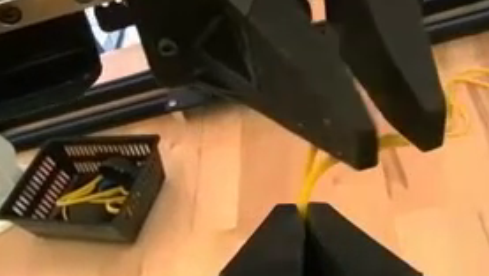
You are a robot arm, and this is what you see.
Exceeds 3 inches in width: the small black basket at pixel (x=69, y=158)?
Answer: yes
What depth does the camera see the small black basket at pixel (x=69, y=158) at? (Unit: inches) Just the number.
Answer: 25.7
